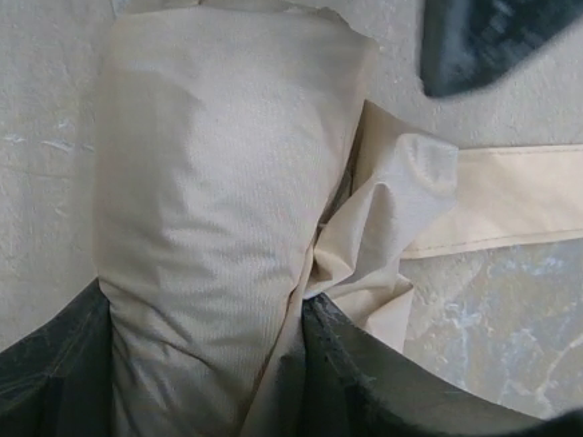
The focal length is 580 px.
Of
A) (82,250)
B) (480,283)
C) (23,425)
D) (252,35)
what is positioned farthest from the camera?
(480,283)

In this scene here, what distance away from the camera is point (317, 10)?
4.49 inches

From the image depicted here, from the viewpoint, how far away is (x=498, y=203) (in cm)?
18.9

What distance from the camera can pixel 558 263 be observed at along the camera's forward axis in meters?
0.201

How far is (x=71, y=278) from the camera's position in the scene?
153 millimetres

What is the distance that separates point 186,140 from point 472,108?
0.349ft

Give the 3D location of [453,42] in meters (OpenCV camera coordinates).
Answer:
(0.024, -0.027, 0.092)

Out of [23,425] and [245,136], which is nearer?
[23,425]

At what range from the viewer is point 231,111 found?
0.343 ft

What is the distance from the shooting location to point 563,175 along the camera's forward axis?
194 millimetres

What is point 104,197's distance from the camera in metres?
0.112

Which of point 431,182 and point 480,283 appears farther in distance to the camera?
point 480,283

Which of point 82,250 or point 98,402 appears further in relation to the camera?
point 82,250

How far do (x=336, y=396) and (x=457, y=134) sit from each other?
0.358ft

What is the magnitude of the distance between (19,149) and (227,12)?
0.240 ft

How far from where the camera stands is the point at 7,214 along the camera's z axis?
14.5cm

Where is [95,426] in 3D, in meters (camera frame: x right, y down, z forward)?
(-0.036, 0.039, 0.103)

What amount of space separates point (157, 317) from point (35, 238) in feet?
0.198

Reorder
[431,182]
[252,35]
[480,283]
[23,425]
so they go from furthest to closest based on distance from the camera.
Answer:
[480,283]
[431,182]
[252,35]
[23,425]

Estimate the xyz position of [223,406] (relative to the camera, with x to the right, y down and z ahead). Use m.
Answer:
(-0.013, 0.037, 0.112)

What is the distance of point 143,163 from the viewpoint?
0.343ft

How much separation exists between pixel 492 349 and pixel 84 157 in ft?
0.471

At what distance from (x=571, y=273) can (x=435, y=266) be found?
0.163 ft
